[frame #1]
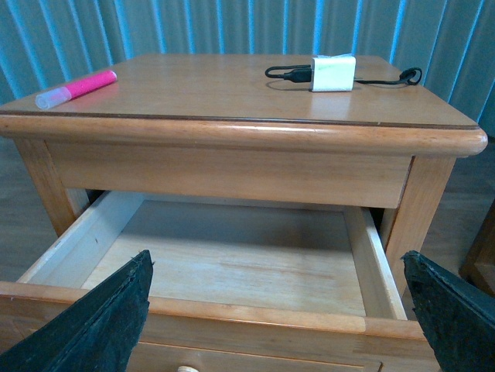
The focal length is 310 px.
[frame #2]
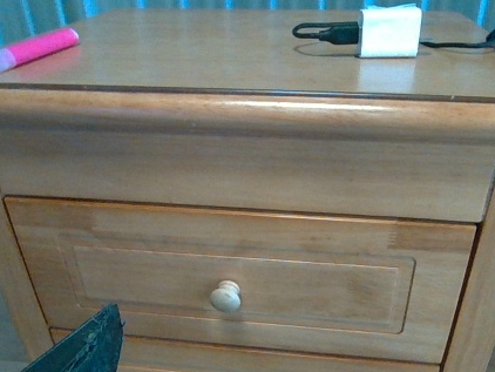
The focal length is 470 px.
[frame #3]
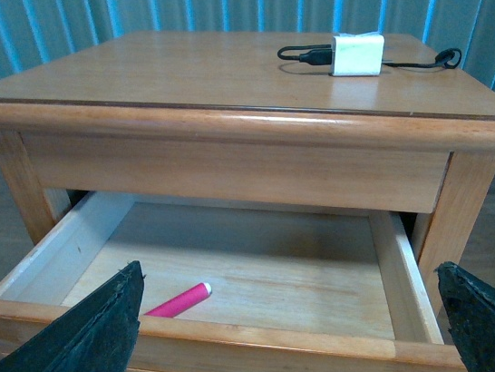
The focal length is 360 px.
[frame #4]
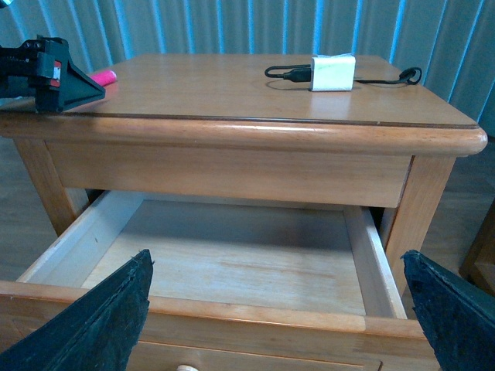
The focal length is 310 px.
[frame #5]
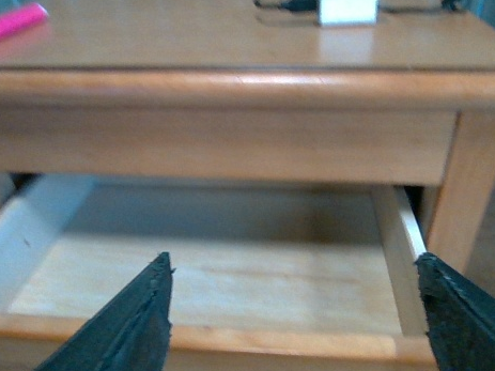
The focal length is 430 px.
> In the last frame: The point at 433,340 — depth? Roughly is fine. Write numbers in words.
nine centimetres
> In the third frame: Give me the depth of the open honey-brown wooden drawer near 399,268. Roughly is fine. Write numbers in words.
thirty-four centimetres
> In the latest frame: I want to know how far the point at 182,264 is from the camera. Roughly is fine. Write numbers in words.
forty-two centimetres
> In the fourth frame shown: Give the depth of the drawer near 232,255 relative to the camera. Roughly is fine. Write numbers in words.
forty-three centimetres
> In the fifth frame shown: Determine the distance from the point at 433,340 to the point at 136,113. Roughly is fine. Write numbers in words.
twenty-six centimetres
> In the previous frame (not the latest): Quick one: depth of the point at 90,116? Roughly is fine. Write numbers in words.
thirty centimetres
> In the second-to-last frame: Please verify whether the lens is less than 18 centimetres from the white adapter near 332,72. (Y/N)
N
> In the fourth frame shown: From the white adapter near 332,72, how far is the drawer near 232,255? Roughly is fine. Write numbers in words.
twenty-seven centimetres
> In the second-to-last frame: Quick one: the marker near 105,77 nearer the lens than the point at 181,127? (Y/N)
N
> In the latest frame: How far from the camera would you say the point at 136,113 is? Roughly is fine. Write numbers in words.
thirty centimetres
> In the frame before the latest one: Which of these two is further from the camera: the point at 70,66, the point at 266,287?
the point at 266,287
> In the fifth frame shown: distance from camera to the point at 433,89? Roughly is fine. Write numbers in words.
twenty-six centimetres
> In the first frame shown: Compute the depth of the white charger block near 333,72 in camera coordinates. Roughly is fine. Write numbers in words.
thirty-five centimetres
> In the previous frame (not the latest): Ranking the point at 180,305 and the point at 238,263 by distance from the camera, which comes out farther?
the point at 238,263
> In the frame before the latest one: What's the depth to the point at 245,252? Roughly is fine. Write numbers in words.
forty-three centimetres
